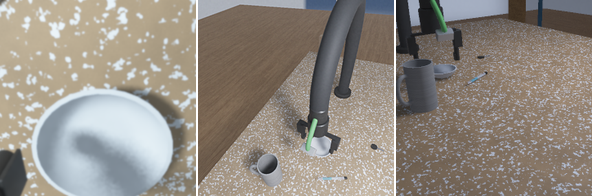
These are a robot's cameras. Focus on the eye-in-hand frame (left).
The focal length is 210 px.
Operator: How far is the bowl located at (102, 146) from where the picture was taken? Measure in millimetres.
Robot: 154 millimetres
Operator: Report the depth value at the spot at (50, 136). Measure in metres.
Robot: 0.141 metres
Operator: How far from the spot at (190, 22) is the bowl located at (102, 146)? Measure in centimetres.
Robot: 10.0 centimetres
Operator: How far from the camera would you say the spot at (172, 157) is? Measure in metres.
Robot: 0.161 metres
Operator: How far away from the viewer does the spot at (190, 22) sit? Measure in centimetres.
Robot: 12.1 centimetres
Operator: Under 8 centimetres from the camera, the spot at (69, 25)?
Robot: No
